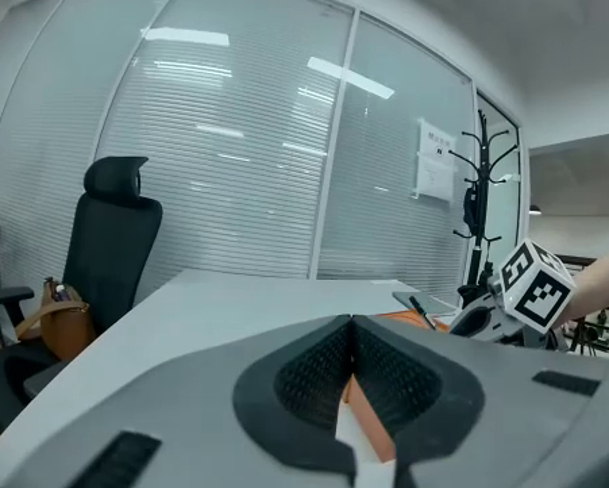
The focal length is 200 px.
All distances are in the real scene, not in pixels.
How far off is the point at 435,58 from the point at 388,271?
5.296ft

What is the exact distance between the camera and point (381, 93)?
91.8 centimetres

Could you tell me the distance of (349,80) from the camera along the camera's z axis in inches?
34.63

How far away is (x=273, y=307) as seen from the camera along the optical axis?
62.2 cm

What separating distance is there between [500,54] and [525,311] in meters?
3.106

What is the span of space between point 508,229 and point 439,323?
6.230ft

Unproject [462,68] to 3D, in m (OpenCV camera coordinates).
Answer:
(1.206, -1.412, 0.949)

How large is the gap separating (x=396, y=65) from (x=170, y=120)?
1314 mm

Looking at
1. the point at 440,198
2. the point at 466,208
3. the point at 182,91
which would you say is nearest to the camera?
the point at 182,91

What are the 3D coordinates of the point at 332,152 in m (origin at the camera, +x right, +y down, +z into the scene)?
(0.124, -0.438, 0.904)

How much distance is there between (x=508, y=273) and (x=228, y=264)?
93.4 cm

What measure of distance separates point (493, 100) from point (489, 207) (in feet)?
3.497

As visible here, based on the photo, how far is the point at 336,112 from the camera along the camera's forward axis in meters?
0.880

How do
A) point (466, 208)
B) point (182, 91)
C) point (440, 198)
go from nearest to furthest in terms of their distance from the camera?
1. point (182, 91)
2. point (466, 208)
3. point (440, 198)

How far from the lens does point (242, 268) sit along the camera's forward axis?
92.1 cm

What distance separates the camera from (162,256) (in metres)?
0.851

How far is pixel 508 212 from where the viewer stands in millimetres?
1314

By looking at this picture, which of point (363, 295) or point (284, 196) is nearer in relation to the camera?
point (363, 295)

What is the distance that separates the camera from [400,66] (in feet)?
2.982

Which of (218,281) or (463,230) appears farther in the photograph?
(463,230)

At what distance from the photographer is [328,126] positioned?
2.946 feet

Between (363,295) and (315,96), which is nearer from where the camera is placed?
(363,295)

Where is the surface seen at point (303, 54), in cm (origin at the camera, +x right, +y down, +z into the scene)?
(-5.9, -97.6, 81.4)
